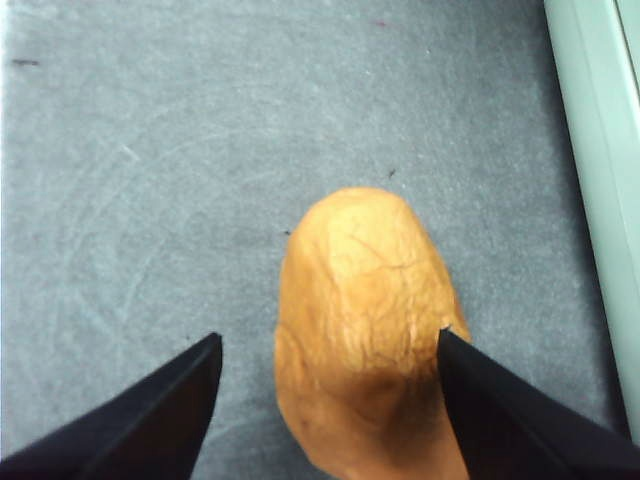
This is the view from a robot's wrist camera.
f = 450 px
(1) How do I reposition the tool tip sideways and up or down so it's aimed at the potato located at x=360, y=301 in cm?
Solution: 0.8 centimetres to the right, 1.4 centimetres up
